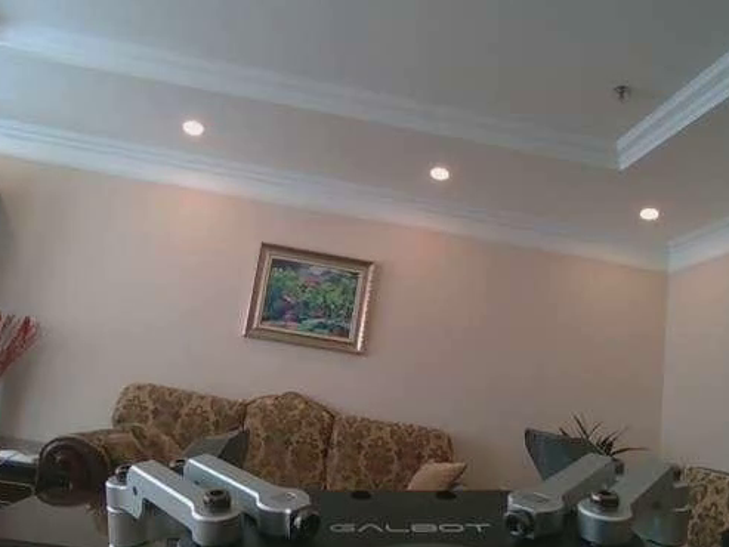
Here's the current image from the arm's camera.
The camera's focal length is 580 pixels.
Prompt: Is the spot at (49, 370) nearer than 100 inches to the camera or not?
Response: no

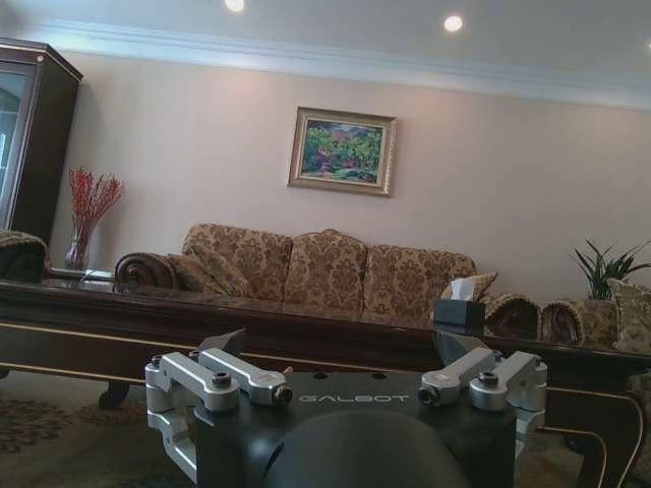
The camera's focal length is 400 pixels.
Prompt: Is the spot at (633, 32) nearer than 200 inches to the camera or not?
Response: yes

